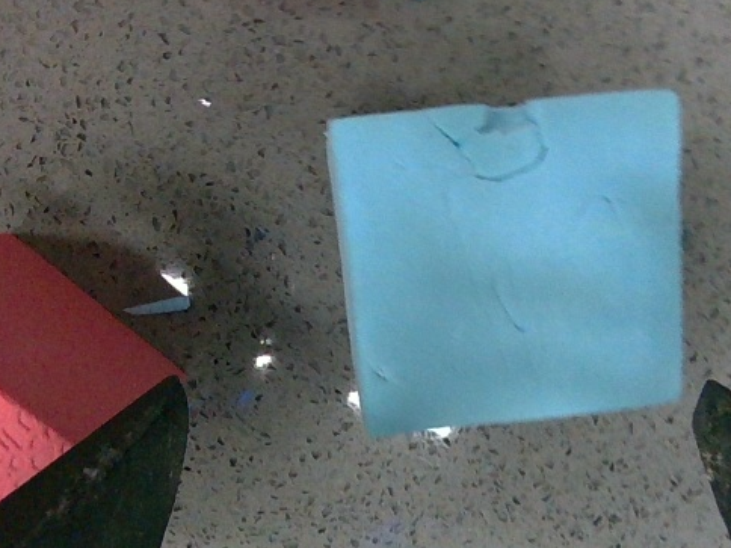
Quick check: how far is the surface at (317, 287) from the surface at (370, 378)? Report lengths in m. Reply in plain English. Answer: About 0.061 m, straight-line.
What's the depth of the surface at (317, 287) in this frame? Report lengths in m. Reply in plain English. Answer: Estimated at 0.162 m.
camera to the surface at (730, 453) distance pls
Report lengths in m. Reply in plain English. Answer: It's 0.089 m away.
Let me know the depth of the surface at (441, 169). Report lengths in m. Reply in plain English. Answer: Looks like 0.102 m.
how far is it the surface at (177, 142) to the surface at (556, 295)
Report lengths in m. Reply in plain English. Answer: Straight line: 0.102 m.
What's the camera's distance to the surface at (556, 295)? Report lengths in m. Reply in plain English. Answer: The depth is 0.106 m.
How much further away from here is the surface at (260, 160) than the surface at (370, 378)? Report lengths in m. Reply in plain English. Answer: Estimated 0.052 m.
